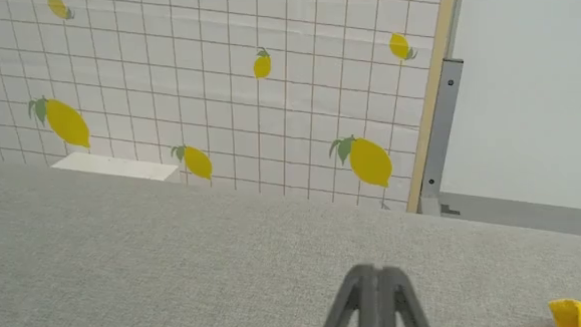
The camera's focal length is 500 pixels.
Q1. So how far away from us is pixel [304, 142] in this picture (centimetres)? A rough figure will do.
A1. 93 cm

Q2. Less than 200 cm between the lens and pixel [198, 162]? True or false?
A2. true

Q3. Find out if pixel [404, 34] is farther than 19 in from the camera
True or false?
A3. true

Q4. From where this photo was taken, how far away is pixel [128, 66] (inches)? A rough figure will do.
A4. 38 in

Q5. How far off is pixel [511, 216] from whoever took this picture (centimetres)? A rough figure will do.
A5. 107 cm

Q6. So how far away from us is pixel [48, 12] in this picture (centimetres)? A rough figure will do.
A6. 95 cm

